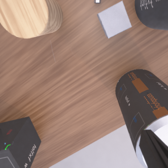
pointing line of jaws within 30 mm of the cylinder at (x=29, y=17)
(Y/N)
N.
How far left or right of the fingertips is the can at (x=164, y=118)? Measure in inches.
Maybe 2.6 in right.
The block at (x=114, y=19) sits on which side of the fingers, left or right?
Right, no doubt.
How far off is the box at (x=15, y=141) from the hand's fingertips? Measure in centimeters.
15.0 cm away.
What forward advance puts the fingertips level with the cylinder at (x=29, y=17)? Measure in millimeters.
It's 65 mm.
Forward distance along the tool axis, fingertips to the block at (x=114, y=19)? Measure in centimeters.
About 11.0 cm.
